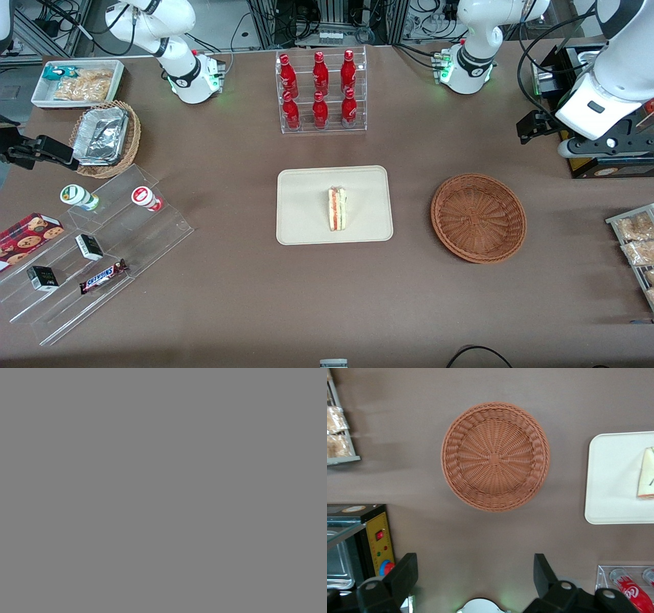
(1) How much should the claw move across and up or down to aim at the basket at column 495, row 458? Answer in a sentence.
Solution: Move the gripper 2.6 centimeters to the right and 8.4 centimeters up.
(2) Ignoring left-right and up-down, how far ahead of the fingers along the tool axis is the basket at column 495, row 458? Tell me briefly.
Solution: 42.9 centimeters.
